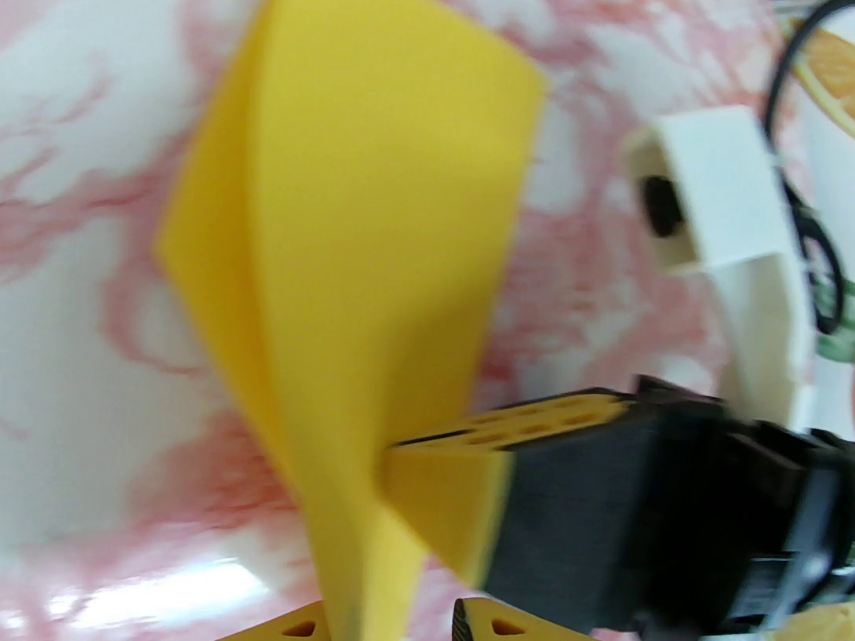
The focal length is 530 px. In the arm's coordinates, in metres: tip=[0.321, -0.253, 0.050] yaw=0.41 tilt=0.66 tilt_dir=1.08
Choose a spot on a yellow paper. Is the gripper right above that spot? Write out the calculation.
Yellow paper: at (332, 245)
Spot straight below the gripper: (277, 522)
Offset right in the picture ≈ 0.015 m
Offset up in the picture ≈ 0.070 m
Picture right, in the arm's axes = (cos(yaw), sin(yaw)) = (cos(0.41), sin(0.41)) = (0.917, 0.399)
Picture up, in the arm's axes = (-sin(yaw), cos(yaw)) = (-0.399, 0.917)
Move = offset right * picture right + offset up * picture up = 0.015 * (0.917, 0.399) + 0.070 * (-0.399, 0.917) = (-0.014, 0.070) m
Target = tip + move = (0.321, -0.253) + (-0.014, 0.070) = (0.307, -0.183) m
Distance to move = sqrt((-0.014)^2 + 0.070^2) = 0.071 m
Lined up (within 0.02 m)? 0.071 >= 0.02, so no
